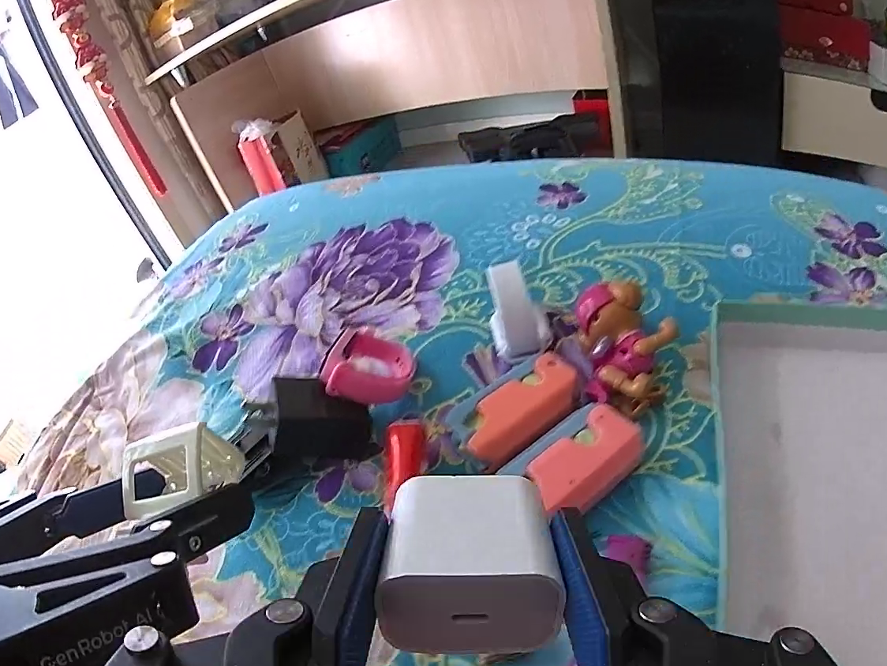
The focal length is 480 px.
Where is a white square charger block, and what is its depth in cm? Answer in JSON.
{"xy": [473, 578], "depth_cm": 9.2}
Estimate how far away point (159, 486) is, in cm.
17.2
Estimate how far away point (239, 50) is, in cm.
131.4
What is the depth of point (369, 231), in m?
0.430
